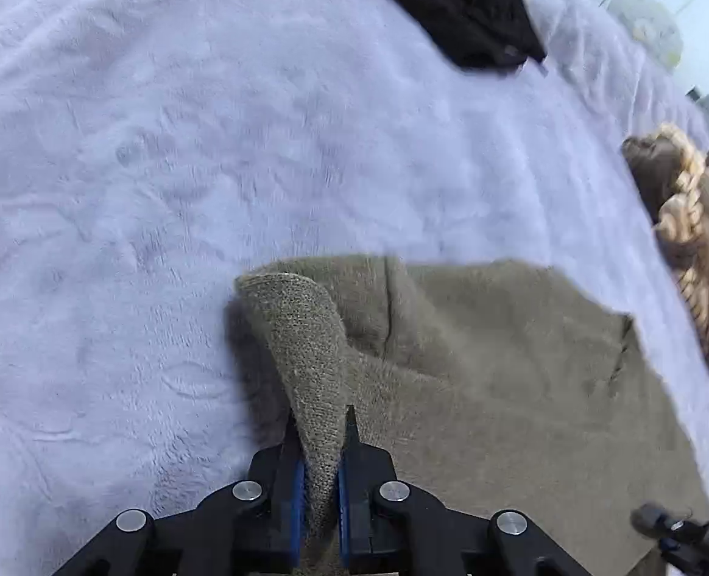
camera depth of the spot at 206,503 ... 6.6cm
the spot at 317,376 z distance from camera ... 10.5cm
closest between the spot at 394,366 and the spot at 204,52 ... The spot at 394,366
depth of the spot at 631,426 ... 22.9cm
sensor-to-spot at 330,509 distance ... 8.6cm
